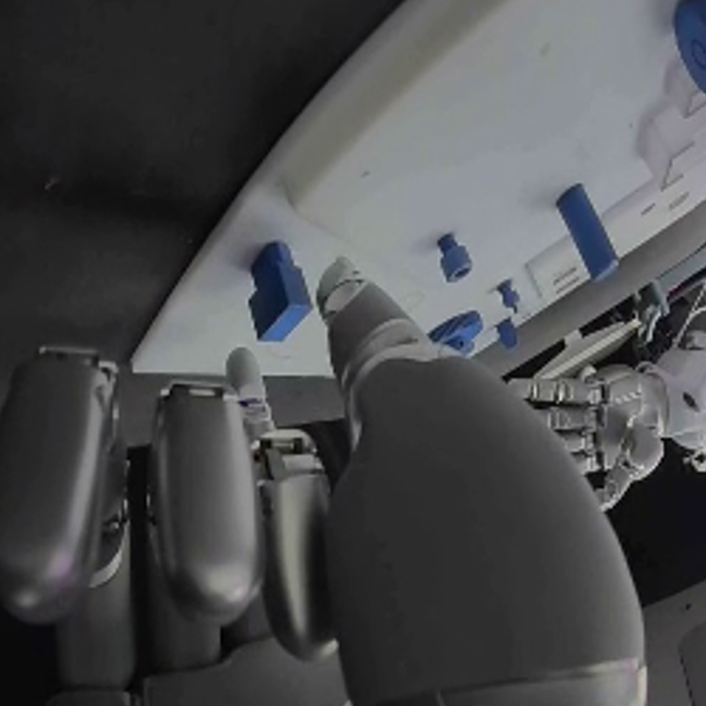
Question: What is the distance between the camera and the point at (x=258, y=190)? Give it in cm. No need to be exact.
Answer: Approximately 12 cm.

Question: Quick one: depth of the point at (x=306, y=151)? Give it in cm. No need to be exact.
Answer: It's roughly 11 cm from the lens.

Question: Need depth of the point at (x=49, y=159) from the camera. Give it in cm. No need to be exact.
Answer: Depth: 8 cm.

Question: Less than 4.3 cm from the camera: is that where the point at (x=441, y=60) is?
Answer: nope

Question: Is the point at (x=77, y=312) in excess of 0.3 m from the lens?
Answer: nope

